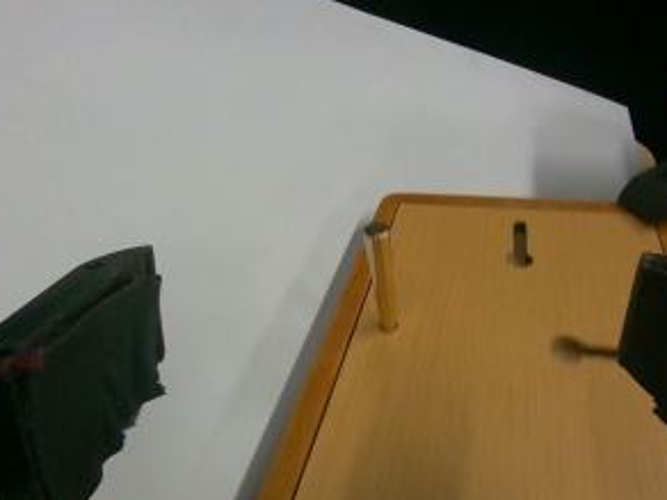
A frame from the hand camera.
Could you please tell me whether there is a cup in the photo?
No, there isn't.
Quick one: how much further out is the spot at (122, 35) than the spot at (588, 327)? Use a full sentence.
Compared with the spot at (588, 327), the spot at (122, 35) is farther from the lens by 15.5 cm.
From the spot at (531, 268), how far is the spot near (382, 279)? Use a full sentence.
A string stretched from the spot at (531, 268) to the spot near (382, 279) would measure 7.1 cm.
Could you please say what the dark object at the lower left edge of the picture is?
It is one of the gripper's fingers, with a dark, ragged-edged covering.
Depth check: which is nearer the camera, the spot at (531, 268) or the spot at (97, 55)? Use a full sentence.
Checking the spot at (531, 268) against the spot at (97, 55), the one with less depth is the spot at (531, 268).
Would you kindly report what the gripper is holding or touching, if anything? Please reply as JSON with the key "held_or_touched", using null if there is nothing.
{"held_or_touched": null}
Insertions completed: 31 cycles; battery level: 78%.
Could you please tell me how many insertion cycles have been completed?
31 insertion cycles have been completed.
